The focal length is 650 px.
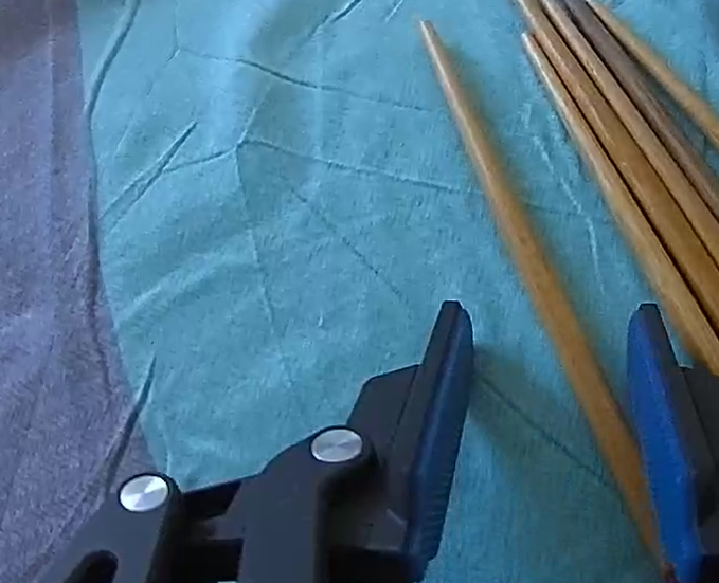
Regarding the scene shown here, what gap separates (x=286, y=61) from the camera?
6.76 inches

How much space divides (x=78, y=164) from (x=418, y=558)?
139 mm

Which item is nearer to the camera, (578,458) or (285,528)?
(285,528)

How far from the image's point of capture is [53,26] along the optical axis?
0.189 m

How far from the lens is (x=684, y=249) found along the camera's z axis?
13.0cm

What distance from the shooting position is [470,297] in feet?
0.449

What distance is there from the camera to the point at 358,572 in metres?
0.078

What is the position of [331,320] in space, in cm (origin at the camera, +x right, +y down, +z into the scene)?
(-0.6, 0.6, 13.9)

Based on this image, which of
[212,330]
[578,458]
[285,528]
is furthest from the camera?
[212,330]

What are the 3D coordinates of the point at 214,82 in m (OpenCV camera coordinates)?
(-0.042, -0.055, 0.171)

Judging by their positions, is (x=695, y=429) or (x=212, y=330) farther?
(x=212, y=330)

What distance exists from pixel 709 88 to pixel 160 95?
153mm

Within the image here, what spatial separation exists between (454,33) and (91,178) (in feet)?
0.355

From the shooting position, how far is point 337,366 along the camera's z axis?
0.441 ft

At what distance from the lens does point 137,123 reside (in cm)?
17.0

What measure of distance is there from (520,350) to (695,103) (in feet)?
0.270

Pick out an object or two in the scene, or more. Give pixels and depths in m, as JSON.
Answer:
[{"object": "desk", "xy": [223, 113], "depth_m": 0.166}]

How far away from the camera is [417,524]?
0.257ft
